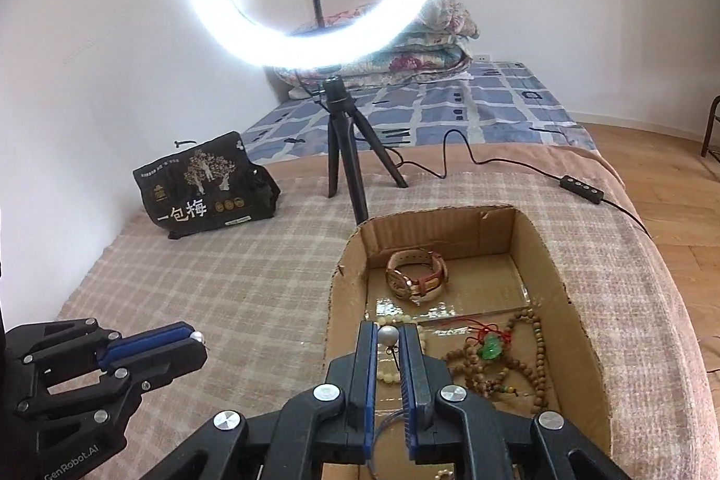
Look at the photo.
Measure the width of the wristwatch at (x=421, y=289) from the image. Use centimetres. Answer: The real width of the wristwatch at (x=421, y=289) is roughly 5.8 centimetres.
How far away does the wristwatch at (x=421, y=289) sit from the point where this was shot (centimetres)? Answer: The wristwatch at (x=421, y=289) sits 28.6 centimetres from the camera.
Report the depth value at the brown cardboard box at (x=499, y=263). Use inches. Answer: The brown cardboard box at (x=499, y=263) has a depth from the camera of 12.4 inches.
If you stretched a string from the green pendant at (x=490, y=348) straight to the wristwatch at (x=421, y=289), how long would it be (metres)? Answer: The segment joining the green pendant at (x=490, y=348) and the wristwatch at (x=421, y=289) has a length of 0.082 metres.
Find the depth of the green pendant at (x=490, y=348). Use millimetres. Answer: Looking through the camera, the green pendant at (x=490, y=348) is about 239 millimetres away.
